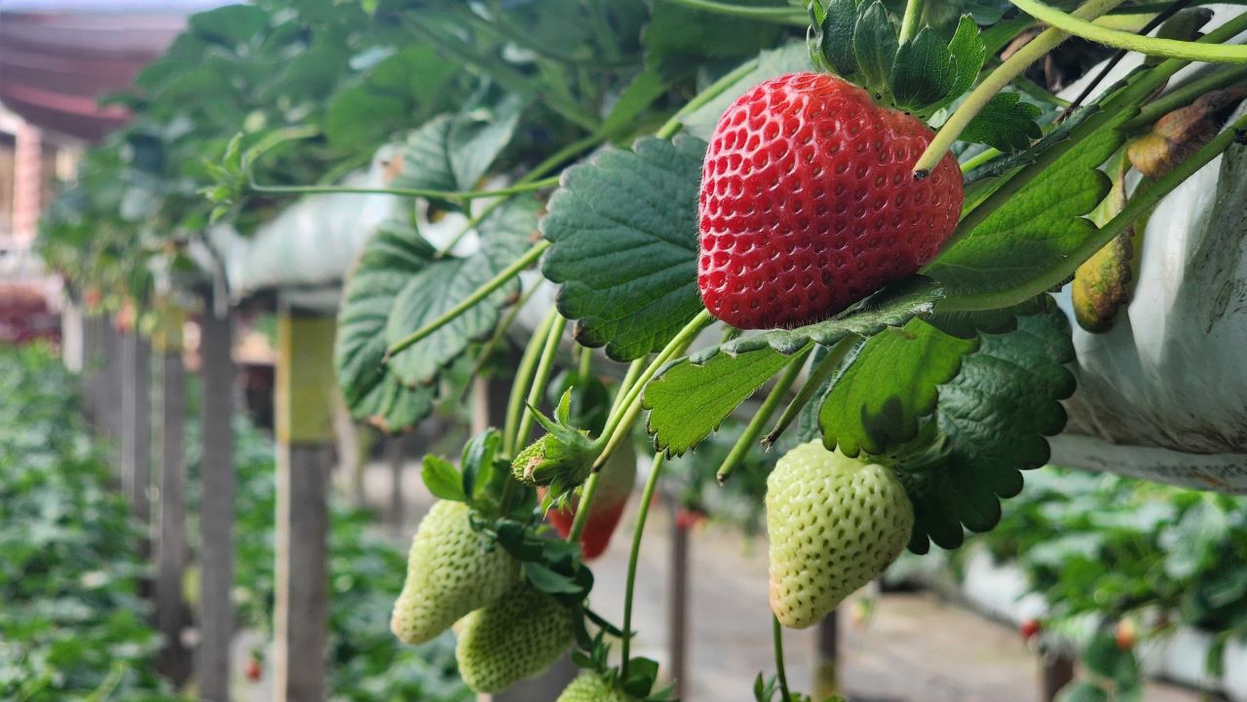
Planning a pinch grasp: is the unripe green strawberry at (829, 530) narrower than the 1 centimetre finger gap? (yes/no)
Answer: no
Is the red strawberry at (814, 203)'s width bigger than 2.2 centimetres? (yes/no)
Answer: yes
